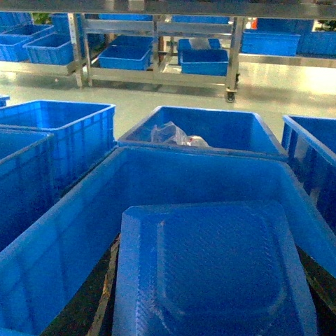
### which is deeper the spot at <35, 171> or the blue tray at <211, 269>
The spot at <35, 171>.

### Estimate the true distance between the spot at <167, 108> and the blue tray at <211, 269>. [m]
About 0.962 metres.

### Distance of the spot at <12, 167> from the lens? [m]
About 0.492 metres.

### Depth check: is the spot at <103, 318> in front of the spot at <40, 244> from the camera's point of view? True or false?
True.

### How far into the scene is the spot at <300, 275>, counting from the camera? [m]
About 0.065 metres.

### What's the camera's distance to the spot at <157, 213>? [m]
About 0.073 metres.

